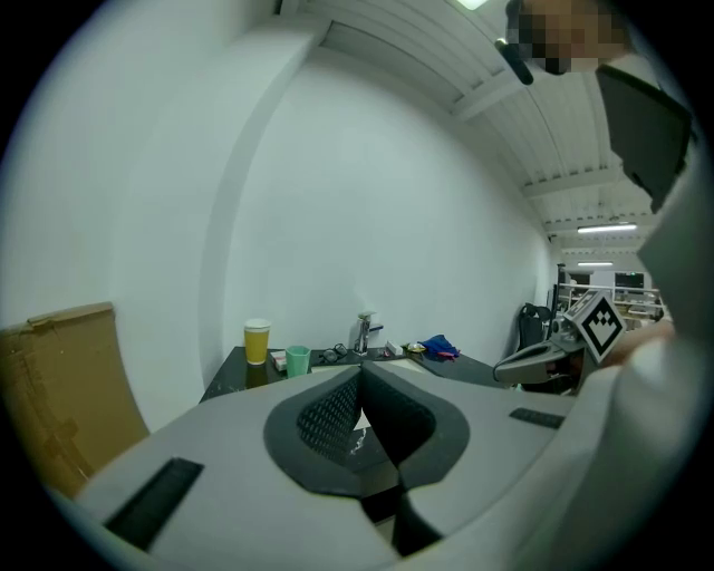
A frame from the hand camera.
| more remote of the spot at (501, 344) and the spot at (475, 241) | the spot at (501, 344) |
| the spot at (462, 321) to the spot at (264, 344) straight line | 1.183 m |
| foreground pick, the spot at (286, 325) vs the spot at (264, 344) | the spot at (264, 344) |
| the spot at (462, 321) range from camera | 1.072 m |
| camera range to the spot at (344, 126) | 0.641 m |
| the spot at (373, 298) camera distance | 0.764 m |
